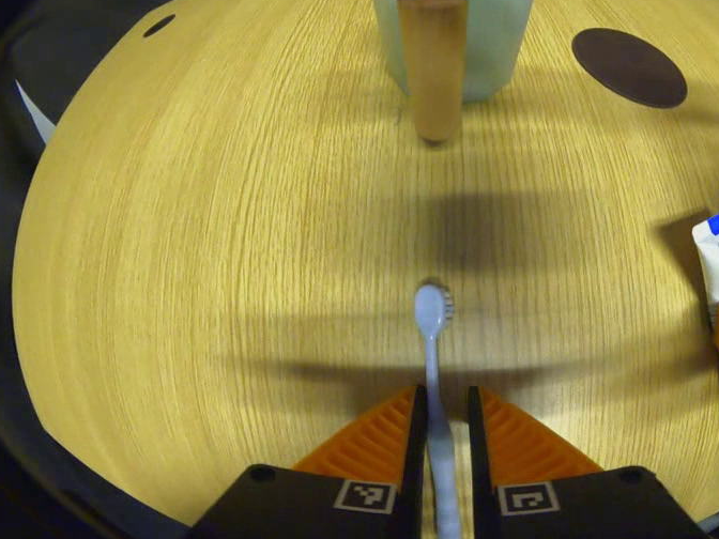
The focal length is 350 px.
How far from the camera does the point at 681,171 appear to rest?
0.154m

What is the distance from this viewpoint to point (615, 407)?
14.7 centimetres

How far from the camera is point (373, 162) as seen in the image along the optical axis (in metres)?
0.208

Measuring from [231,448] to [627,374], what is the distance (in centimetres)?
26.7

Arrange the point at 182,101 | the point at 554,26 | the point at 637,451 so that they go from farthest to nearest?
the point at 182,101 > the point at 554,26 > the point at 637,451

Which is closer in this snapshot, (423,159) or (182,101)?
(423,159)

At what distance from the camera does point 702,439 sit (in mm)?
118

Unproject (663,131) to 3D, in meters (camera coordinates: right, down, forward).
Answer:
(0.224, -0.121, 0.162)

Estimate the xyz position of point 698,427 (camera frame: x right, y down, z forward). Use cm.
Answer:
(21.9, 13.7, 12.3)

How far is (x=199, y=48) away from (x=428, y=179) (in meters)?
0.368

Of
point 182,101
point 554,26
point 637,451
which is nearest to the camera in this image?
point 637,451

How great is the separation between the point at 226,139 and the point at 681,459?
1.455 ft

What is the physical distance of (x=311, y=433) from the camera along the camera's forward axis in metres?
0.189

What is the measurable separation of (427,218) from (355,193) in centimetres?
4.9

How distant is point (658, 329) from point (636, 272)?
4.6 centimetres

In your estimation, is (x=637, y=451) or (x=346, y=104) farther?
(x=346, y=104)

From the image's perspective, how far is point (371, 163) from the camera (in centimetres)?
20.9

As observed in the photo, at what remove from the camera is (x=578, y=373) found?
0.516 ft

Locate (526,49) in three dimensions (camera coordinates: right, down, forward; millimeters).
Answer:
(124, -207, 200)

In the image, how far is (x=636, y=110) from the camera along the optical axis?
0.170 metres

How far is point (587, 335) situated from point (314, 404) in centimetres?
16.7

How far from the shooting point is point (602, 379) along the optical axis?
0.153 meters
